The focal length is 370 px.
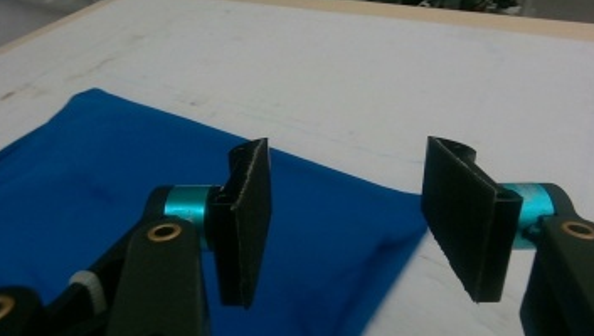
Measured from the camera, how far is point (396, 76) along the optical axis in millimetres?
315

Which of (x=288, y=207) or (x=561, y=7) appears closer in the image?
(x=288, y=207)

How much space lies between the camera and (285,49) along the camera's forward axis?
0.385 m

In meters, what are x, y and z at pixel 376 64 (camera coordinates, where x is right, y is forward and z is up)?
(0.073, 0.333, 0.095)

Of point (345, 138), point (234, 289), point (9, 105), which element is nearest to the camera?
point (234, 289)

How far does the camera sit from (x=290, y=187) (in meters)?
0.233

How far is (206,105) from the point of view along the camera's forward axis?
33.4 cm

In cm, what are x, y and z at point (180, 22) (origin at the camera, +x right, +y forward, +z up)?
(-15.5, 49.3, 19.4)

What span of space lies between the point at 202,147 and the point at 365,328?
178mm

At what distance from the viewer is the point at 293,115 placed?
30.0 cm

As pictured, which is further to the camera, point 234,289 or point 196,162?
point 196,162

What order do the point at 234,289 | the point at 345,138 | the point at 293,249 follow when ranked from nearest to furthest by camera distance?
1. the point at 234,289
2. the point at 293,249
3. the point at 345,138

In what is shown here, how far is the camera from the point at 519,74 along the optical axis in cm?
28.8

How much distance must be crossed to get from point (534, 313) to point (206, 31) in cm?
46.3

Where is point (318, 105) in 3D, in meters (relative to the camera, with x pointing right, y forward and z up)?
(0.018, 0.304, 0.052)

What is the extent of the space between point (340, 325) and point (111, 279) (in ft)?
0.401

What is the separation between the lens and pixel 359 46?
0.365 m

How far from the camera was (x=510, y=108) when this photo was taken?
0.856 ft

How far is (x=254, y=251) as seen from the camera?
8.9cm

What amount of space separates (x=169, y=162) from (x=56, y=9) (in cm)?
189.0

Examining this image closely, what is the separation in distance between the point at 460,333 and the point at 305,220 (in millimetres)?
96

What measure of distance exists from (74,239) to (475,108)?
0.954 feet
